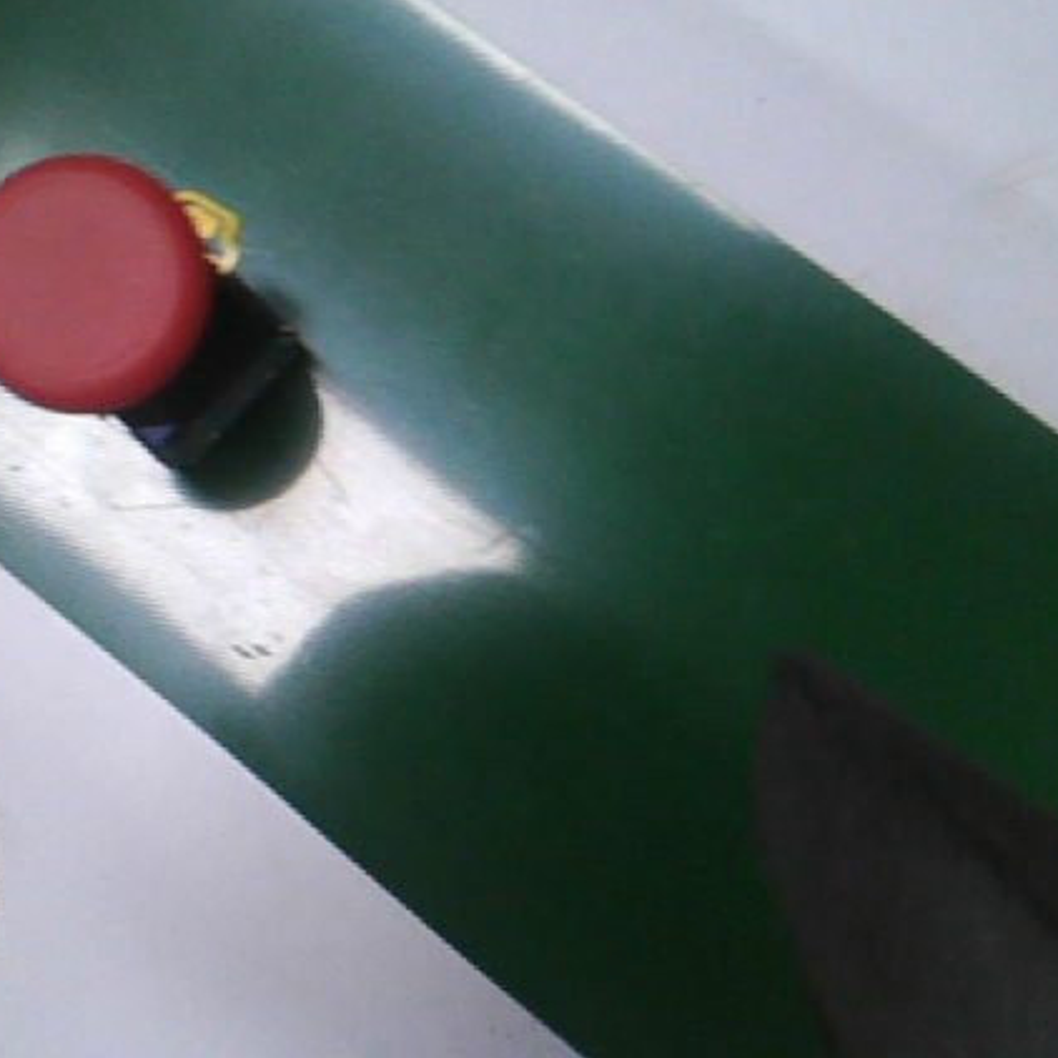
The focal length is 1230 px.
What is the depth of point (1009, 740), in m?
0.229
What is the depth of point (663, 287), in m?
0.247
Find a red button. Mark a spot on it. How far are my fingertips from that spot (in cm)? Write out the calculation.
Where the fingertips would meet: at (389, 768), depth ~ 11.7 cm
Red button: at (83, 277), depth ~ 16.5 cm
Forward = object depth - fingertip depth = 16.5 - 11.7 = 4.8 cm
Right of the fingertips ~ -4.0 cm
Down from the fingertips ~ -5.2 cm
Straight-line distance = sqrt(forward**2 + right**2 + down**2) = sqrt(4.8**2 + (-4.0)**2 + (-5.2)**2) = 8.1 cm
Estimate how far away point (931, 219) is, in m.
0.315
